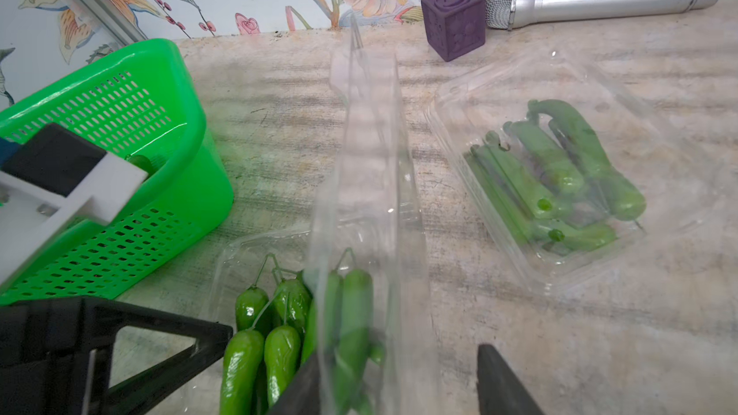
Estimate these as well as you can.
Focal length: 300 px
* **jaw alignment to the container @ x=482, y=100:** 8.6 centimeters right, then 3.1 centimeters up
* **jaw alignment to the dark purple cube @ x=453, y=6:** 5.4 centimeters right, then 12.0 centimeters up
* **fingertips to the dark purple cube @ x=453, y=6 along approach axis:** 33.5 centimeters
* **tool tip to the container @ x=482, y=100 along axis:** 28.2 centimeters
